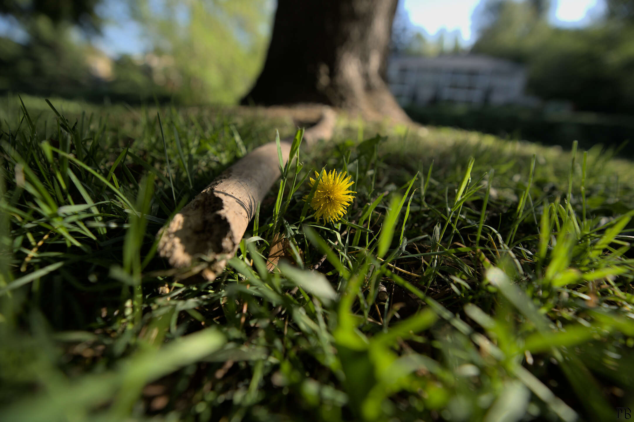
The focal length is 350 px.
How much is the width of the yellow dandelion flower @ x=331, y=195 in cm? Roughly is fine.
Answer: 3
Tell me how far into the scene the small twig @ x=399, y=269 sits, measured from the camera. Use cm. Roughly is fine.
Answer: 25
